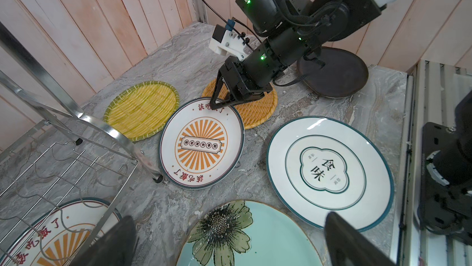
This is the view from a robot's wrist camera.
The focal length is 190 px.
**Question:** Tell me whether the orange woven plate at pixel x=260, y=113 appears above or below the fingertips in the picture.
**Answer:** Above

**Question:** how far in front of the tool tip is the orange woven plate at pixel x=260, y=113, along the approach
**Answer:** Around 311 millimeters

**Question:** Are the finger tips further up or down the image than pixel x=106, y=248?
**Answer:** Up

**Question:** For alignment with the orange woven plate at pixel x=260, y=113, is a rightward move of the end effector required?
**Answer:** Yes

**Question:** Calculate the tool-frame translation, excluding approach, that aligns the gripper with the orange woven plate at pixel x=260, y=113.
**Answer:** Right by 65 millimeters / down by 101 millimeters

